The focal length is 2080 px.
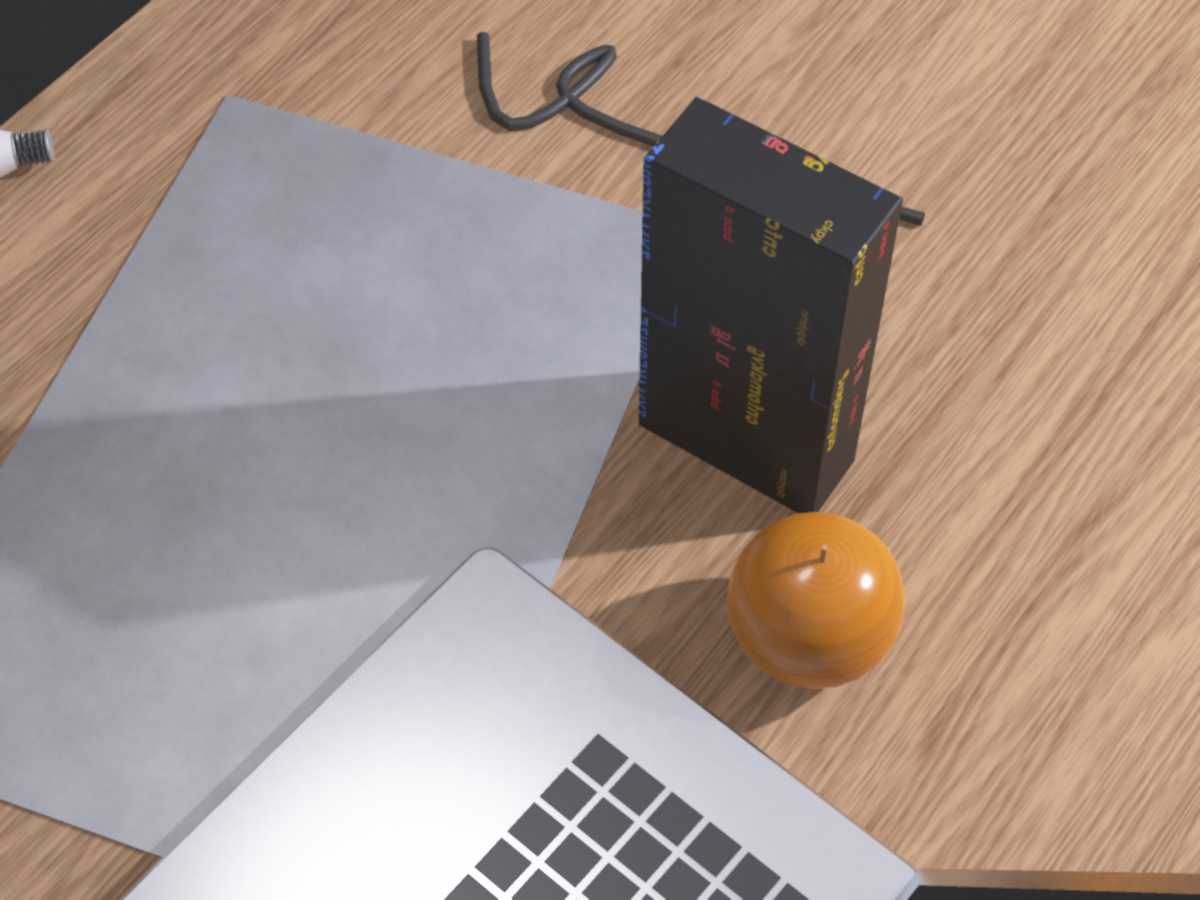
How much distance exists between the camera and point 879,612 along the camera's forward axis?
808mm

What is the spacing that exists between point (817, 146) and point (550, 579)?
26.9 cm

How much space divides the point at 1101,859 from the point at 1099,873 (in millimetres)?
124

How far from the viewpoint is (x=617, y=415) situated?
0.920 metres

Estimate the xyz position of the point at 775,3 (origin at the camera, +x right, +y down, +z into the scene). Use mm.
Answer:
(89, -226, 1054)

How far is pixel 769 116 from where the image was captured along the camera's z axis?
1.014 metres

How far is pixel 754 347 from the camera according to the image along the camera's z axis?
32.13 inches

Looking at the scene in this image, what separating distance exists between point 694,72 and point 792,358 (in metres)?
0.271

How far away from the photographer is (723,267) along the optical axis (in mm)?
787

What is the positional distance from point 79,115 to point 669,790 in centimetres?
45.7

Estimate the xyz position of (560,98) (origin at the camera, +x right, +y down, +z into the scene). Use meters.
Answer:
(-0.019, -0.171, 1.012)

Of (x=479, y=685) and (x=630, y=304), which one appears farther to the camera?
(x=630, y=304)

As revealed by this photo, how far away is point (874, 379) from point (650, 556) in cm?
13.6

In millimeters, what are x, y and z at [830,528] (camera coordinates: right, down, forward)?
(91, 31, 818)

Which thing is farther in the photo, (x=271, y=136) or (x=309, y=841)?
(x=271, y=136)

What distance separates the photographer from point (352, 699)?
2.736 feet

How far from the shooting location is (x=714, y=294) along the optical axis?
0.805 m

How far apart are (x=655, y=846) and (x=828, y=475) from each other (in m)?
0.177

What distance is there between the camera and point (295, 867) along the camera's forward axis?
0.796 metres

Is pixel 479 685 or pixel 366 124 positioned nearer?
pixel 479 685

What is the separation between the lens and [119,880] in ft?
2.652
